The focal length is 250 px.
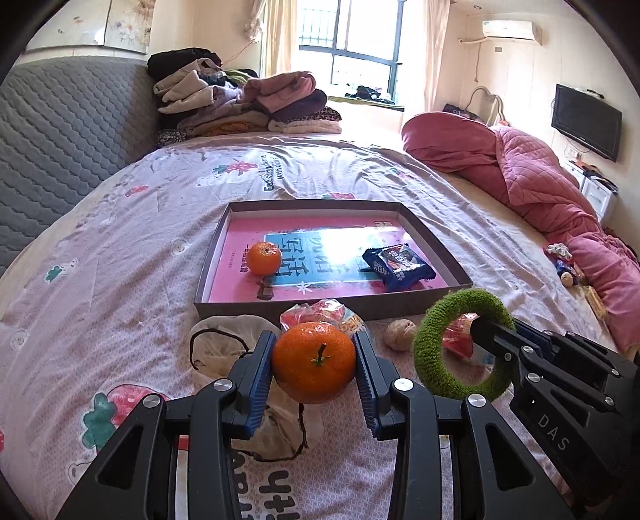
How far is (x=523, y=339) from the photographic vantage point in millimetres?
99

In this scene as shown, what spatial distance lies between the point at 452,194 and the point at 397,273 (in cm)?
42.5

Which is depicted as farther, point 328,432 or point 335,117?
point 335,117

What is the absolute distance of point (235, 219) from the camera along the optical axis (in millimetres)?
383

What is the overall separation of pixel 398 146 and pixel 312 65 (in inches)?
101.67

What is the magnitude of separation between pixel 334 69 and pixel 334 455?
144.42 inches

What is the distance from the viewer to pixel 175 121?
0.95 meters

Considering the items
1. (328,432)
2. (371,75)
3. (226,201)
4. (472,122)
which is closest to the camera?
(328,432)

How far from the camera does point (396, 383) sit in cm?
7.7

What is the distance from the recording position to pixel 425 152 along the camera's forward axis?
0.78 metres

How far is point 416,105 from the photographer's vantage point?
2.23 meters

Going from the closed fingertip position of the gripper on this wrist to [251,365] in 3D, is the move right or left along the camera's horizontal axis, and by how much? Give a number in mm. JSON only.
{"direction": "left", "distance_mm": 25}

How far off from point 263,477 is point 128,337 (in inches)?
7.37

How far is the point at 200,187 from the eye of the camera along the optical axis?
1.535ft

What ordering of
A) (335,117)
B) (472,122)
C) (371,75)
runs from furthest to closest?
(371,75) > (335,117) > (472,122)

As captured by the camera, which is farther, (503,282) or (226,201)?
(226,201)

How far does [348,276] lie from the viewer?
0.29m

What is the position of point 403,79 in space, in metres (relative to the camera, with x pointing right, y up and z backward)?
(1.175, 2.636, -2.423)

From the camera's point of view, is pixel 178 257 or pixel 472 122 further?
pixel 472 122

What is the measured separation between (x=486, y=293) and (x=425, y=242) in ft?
0.75

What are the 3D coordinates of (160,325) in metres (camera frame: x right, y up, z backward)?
(-0.160, -0.053, -0.213)

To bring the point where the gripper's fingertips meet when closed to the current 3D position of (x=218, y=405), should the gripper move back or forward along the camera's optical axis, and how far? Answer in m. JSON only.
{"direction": "back", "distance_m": 0.065}

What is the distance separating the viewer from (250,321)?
17.4cm

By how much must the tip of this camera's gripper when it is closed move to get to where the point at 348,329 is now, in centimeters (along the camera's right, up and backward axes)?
(2.3, -0.5, -4.3)

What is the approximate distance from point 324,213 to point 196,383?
1.088 feet

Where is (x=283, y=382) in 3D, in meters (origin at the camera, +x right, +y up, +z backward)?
(-0.014, -0.046, -0.098)

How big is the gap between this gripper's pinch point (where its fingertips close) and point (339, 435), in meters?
0.09
